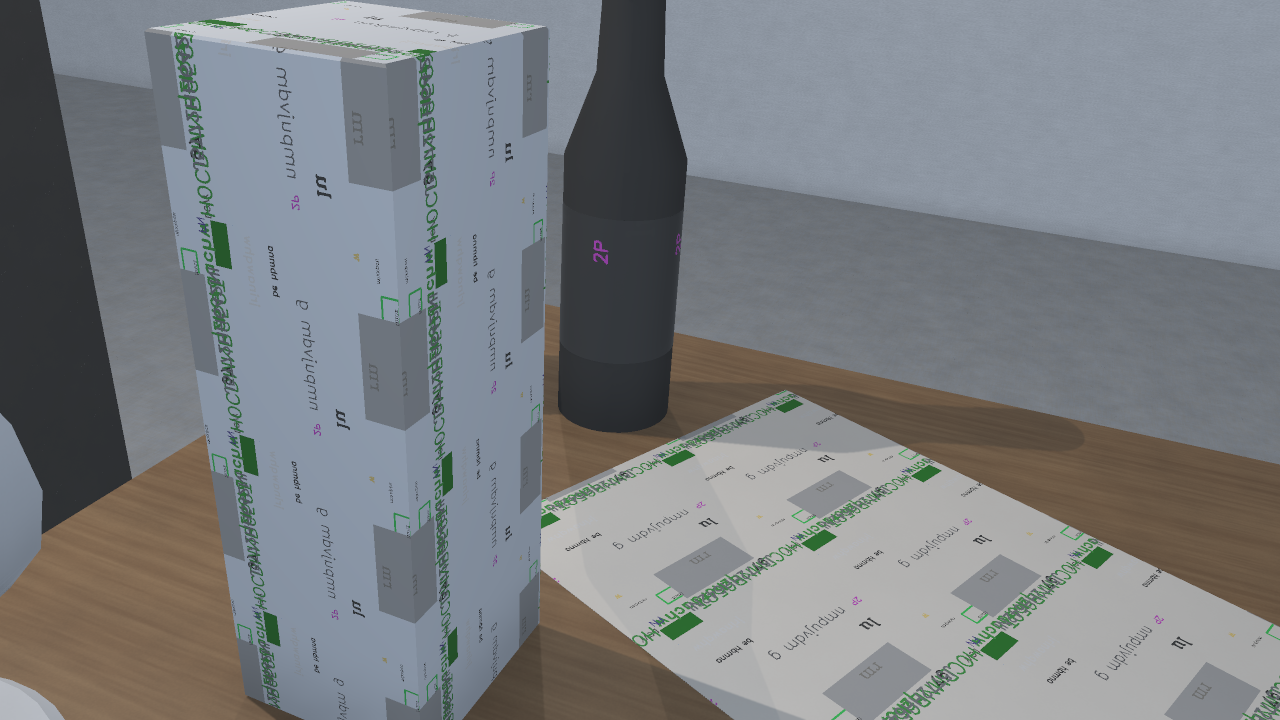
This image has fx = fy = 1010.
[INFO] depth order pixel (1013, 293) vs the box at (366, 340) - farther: pixel (1013, 293)
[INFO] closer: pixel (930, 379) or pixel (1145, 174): pixel (930, 379)
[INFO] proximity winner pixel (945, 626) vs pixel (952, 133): pixel (945, 626)
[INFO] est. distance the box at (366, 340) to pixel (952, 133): 2.83 meters
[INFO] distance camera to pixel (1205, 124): 2.62 meters
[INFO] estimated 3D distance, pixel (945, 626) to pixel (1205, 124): 2.69 meters
